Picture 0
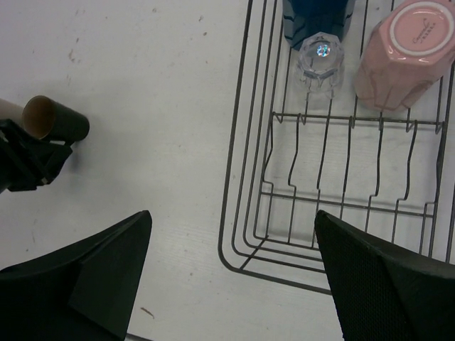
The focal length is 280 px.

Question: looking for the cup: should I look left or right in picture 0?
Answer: left

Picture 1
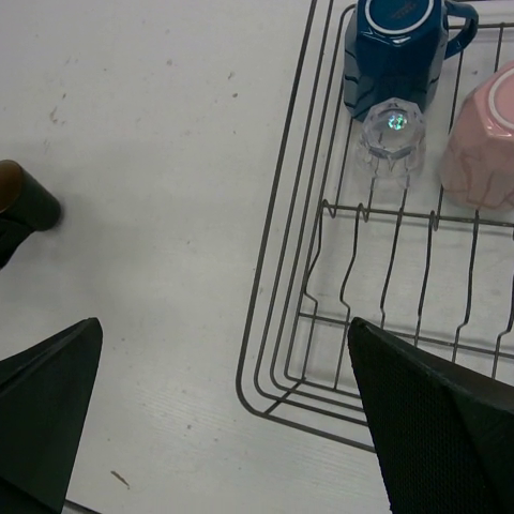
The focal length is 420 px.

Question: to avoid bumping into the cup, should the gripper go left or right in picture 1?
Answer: left

